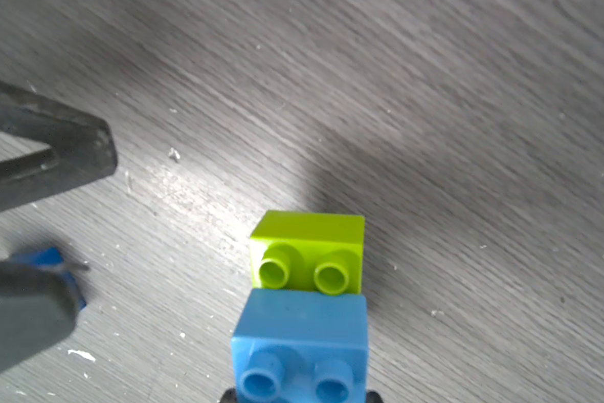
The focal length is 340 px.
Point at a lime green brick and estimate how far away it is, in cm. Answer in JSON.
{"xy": [306, 249], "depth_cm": 8.6}
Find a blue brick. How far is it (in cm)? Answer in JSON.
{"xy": [302, 334], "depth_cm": 7.6}
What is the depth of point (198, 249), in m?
0.14
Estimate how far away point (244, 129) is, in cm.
12.4
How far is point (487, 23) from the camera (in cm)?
10.0
